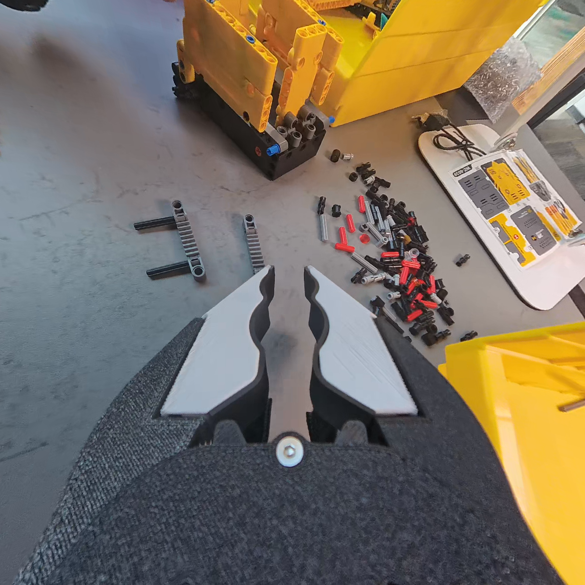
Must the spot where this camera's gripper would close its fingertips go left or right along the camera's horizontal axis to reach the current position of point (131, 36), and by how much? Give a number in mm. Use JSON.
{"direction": "left", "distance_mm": 133}

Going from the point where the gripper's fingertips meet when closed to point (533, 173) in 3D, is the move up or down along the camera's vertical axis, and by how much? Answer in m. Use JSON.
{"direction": "up", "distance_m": 0.147}

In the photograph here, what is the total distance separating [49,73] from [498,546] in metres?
0.309

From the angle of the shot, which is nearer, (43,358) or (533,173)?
(43,358)

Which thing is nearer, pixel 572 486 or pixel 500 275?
pixel 572 486

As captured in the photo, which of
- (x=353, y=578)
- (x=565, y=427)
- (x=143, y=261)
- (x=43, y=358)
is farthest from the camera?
(x=565, y=427)

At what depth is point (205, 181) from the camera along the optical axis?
0.180 metres

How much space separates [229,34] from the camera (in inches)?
5.31

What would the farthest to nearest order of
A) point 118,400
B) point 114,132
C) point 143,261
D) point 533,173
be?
point 533,173 → point 114,132 → point 143,261 → point 118,400

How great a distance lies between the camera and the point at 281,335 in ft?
0.523

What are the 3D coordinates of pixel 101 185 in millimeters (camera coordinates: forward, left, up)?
(156, 122, 68)

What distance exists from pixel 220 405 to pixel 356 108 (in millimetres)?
270

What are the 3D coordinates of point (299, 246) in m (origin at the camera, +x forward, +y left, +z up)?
(0.186, -0.006, 0.035)

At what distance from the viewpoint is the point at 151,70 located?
19.9 cm

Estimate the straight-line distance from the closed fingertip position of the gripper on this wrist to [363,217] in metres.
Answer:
0.102

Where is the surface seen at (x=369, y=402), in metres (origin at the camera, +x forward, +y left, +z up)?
(0.065, -0.020, -0.029)

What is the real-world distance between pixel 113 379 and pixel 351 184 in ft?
0.744

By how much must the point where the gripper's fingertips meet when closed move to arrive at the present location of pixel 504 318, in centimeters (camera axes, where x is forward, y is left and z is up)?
(7.2, -19.4, -3.8)

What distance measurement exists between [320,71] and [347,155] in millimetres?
68

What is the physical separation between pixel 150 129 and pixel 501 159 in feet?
1.212

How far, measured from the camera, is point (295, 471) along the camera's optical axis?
0.050 meters

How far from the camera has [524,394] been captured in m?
0.198

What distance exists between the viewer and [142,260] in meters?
0.149

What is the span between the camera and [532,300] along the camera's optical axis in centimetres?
23.8

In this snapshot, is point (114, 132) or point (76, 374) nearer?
point (76, 374)

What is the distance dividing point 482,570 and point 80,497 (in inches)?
2.82

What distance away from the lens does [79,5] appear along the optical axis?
0.198 m
